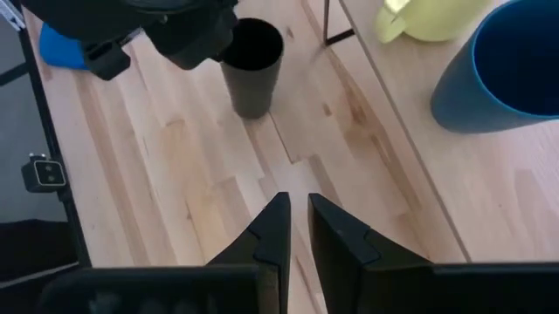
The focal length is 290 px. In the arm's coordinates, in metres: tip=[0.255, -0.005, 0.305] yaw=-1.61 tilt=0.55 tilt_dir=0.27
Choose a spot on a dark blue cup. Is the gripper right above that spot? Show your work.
Dark blue cup: at (517, 97)
Where the gripper would land: (324, 203)
Offset right in the picture ≈ 0.162 m
Offset up in the picture ≈ 0.086 m
Picture right, in the arm's axes = (cos(yaw), sin(yaw)) = (cos(-1.61), sin(-1.61)) = (-0.039, -0.999)
Picture up, in the arm's axes = (-sin(yaw), cos(yaw)) = (0.999, -0.039)
Move = offset right × picture right + offset up × picture up = 0.162 × (-0.039, -0.999) + 0.086 × (0.999, -0.039) = (0.080, -0.165) m
Target = tip + move = (0.255, -0.005) + (0.080, -0.165) = (0.335, -0.170) m
Distance to move = √(0.080² + (-0.165)²) = 0.183 m
Lined up (within 0.02 m)? 0.183 ≥ 0.02, so no
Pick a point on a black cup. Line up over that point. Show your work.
Black cup: at (253, 53)
Where the gripper would land: (324, 203)
Offset right in the picture ≈ -0.085 m
Offset up in the picture ≈ 0.193 m
Picture right, in the arm's axes = (cos(yaw), sin(yaw)) = (cos(-1.61), sin(-1.61)) = (-0.039, -0.999)
Picture up, in the arm's axes = (-sin(yaw), cos(yaw)) = (0.999, -0.039)
Move = offset right × picture right + offset up × picture up = -0.085 × (-0.039, -0.999) + 0.193 × (0.999, -0.039) = (0.196, 0.077) m
Target = tip + move = (0.255, -0.005) + (0.196, 0.077) = (0.451, 0.072) m
Distance to move = √(0.196² + 0.077²) = 0.211 m
Lined up before the move (within 0.02 m)? 0.211 ≥ 0.02, so no
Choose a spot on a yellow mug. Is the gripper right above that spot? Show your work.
Yellow mug: at (433, 20)
Where the gripper would land: (324, 203)
Offset right in the picture ≈ 0.098 m
Offset up in the picture ≈ 0.153 m
Picture right, in the arm's axes = (cos(yaw), sin(yaw)) = (cos(-1.61), sin(-1.61)) = (-0.039, -0.999)
Picture up, in the arm's axes = (-sin(yaw), cos(yaw)) = (0.999, -0.039)
Move = offset right × picture right + offset up × picture up = 0.098 × (-0.039, -0.999) + 0.153 × (0.999, -0.039) = (0.149, -0.104) m
Target = tip + move = (0.255, -0.005) + (0.149, -0.104) = (0.404, -0.109) m
Distance to move = √(0.149² + (-0.104)²) = 0.182 m
Lined up (within 0.02 m)? 0.182 ≥ 0.02, so no
